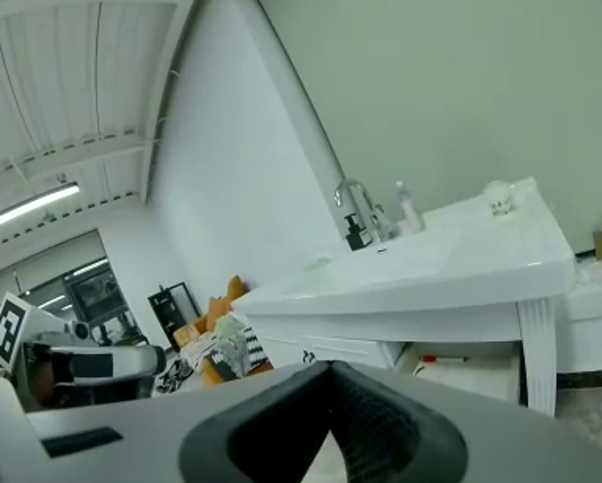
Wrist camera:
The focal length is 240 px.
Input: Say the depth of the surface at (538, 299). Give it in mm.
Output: 213
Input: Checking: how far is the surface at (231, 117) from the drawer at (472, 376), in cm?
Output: 162.7
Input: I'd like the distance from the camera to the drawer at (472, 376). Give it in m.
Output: 0.362
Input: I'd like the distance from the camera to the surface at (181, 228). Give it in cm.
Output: 280.1
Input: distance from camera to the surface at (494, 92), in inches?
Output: 22.0
